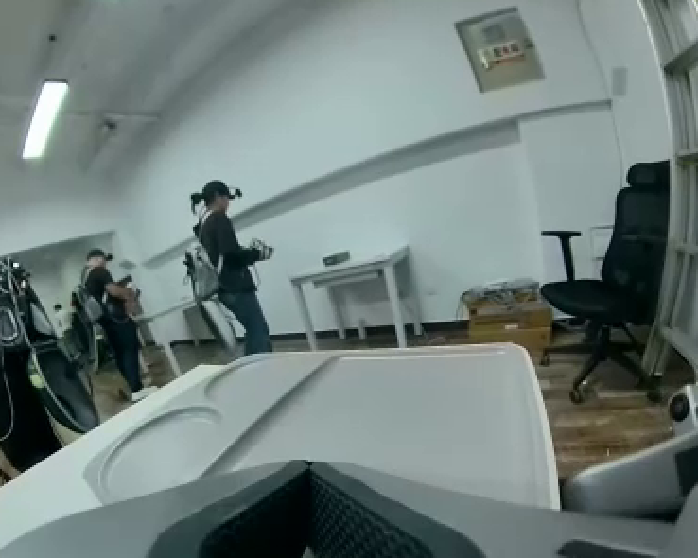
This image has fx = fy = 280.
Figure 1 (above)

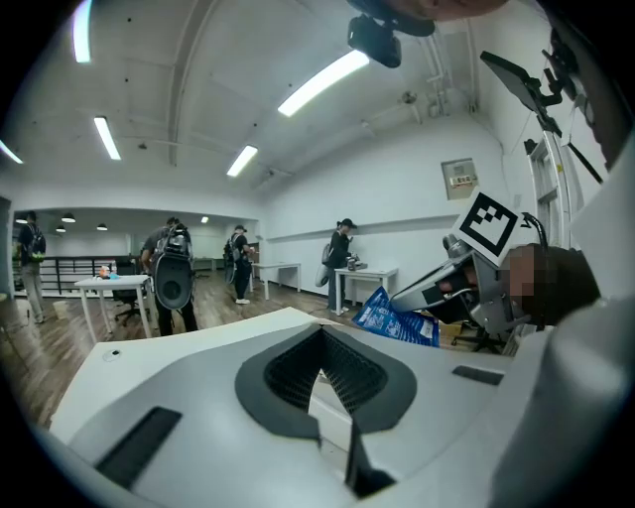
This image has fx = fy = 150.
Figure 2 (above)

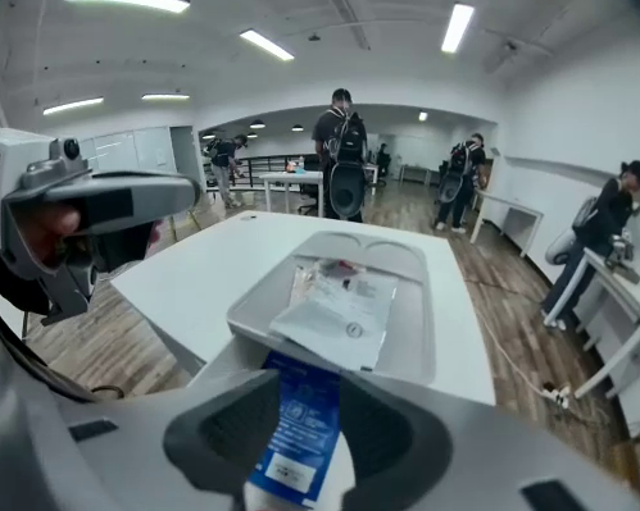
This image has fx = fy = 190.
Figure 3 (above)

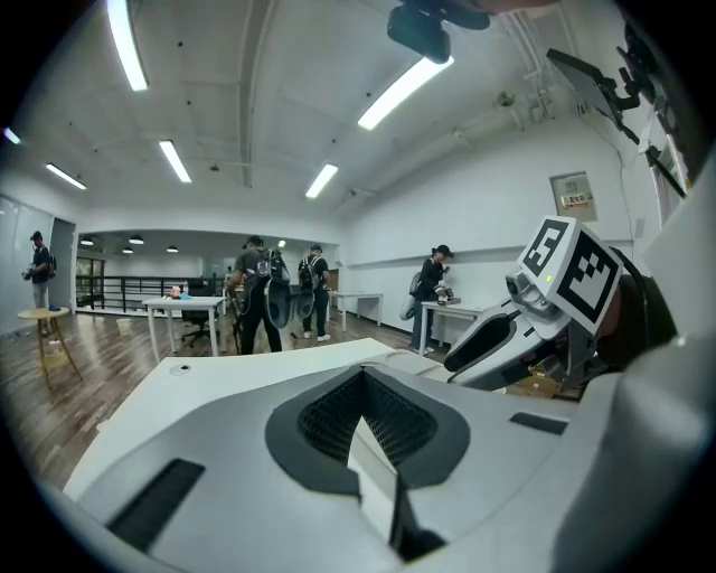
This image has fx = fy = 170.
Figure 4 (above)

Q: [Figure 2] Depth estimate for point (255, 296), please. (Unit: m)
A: It's about 3.26 m away.
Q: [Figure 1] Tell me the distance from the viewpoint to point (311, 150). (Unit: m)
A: Point (311, 150) sits about 2.36 m away.
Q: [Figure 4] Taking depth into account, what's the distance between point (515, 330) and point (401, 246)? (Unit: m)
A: approx 3.20 m
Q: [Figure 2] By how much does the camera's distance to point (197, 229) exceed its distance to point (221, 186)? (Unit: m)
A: Looks like 1.18 m.
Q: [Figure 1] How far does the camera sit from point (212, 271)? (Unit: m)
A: Estimated at 1.64 m.
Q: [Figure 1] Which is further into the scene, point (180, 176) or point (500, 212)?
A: point (180, 176)
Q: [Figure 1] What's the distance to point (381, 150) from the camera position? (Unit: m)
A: It's about 2.16 m away.
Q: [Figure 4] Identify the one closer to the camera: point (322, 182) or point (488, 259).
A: point (488, 259)
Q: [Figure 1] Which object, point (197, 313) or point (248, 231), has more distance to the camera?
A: Point (197, 313), by depth.
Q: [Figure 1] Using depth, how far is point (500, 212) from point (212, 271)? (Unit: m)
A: Close to 2.04 m.
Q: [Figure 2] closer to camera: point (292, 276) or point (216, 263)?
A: It looks like point (292, 276) is nearer.
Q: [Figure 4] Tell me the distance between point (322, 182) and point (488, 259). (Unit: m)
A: I'd say 2.95 m.
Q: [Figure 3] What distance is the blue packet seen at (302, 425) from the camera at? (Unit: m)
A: Depth: 0.14 m.
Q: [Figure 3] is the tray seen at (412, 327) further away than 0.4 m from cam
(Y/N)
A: N
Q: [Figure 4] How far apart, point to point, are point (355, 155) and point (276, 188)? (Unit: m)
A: I get 2.39 m.
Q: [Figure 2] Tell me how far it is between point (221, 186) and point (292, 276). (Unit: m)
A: Straight line: 3.29 m.
